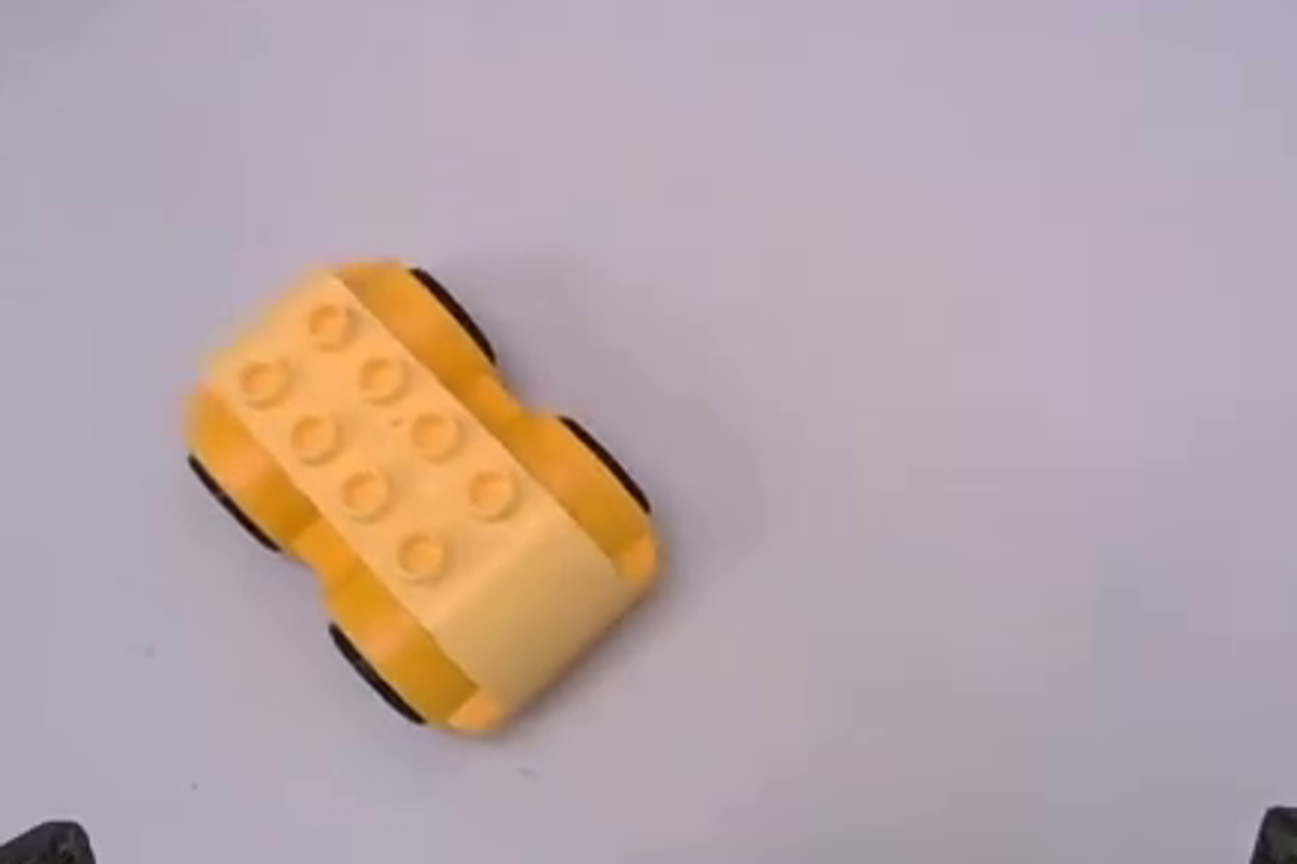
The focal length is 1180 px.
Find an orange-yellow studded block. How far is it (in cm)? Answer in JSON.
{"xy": [473, 539], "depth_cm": 20.4}
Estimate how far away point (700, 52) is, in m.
0.282
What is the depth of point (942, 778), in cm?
21.9
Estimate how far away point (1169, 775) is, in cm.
21.6
